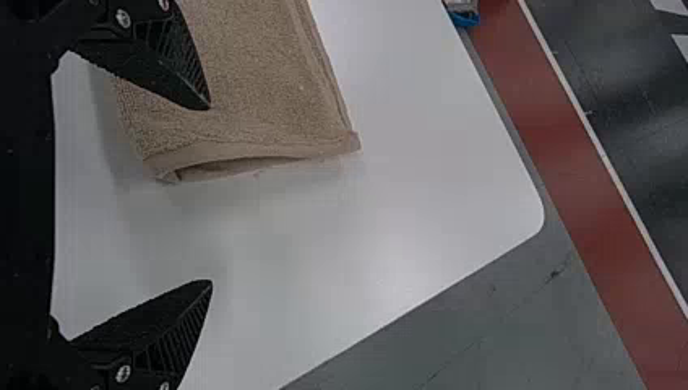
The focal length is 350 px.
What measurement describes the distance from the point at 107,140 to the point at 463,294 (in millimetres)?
1425

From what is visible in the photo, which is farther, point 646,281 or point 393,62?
point 646,281

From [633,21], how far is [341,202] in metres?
5.287

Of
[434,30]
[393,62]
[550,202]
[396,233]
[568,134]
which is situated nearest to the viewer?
[396,233]

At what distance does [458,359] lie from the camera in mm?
1307

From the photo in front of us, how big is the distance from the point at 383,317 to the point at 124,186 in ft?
0.655

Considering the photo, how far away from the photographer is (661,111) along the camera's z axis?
341.4 centimetres

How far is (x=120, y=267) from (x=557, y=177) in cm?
232.9

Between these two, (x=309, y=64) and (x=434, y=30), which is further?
(x=434, y=30)

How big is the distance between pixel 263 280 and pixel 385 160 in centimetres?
15.5

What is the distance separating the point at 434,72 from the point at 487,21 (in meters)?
2.309

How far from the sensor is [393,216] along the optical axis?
1.008ft

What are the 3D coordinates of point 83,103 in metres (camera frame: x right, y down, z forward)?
(-0.165, -0.056, 0.217)

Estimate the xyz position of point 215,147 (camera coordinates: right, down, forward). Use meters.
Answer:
(-0.085, -0.029, 0.222)

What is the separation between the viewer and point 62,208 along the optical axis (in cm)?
19.5

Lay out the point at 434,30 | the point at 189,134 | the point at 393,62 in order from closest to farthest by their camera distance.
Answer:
1. the point at 189,134
2. the point at 393,62
3. the point at 434,30

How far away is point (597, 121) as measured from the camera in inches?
103.25

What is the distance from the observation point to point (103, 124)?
219 millimetres

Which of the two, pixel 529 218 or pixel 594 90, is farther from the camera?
pixel 594 90

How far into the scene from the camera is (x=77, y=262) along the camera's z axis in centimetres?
19.0

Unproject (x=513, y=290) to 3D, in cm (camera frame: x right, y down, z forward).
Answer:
(74.0, 43.4, 157.8)

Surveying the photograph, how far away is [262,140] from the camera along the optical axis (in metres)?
0.249

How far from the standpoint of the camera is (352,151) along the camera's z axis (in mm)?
302
